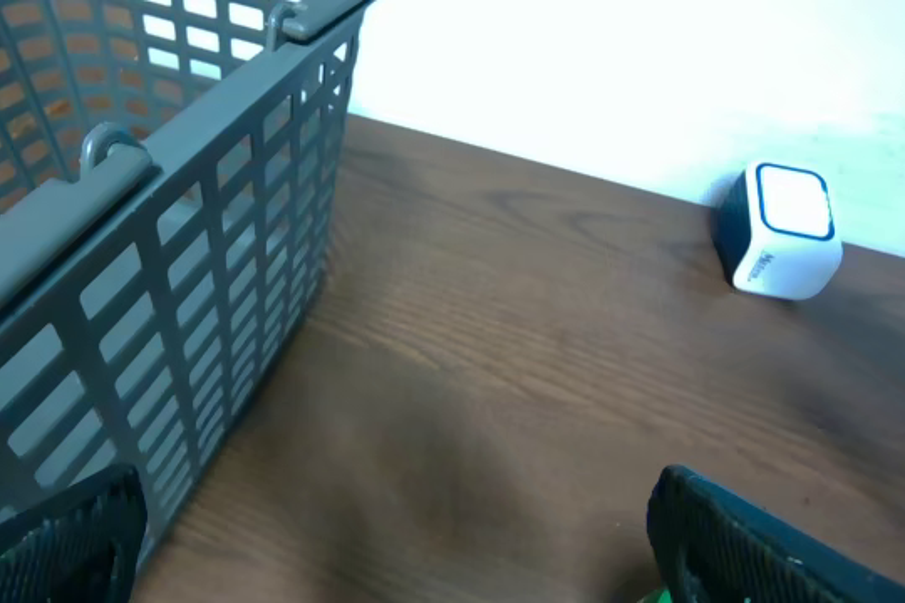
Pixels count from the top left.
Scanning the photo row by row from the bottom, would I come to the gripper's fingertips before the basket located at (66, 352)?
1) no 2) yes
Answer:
2
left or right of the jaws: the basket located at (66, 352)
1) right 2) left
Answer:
2
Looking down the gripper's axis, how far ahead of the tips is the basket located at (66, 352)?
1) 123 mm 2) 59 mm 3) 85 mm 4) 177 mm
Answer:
2
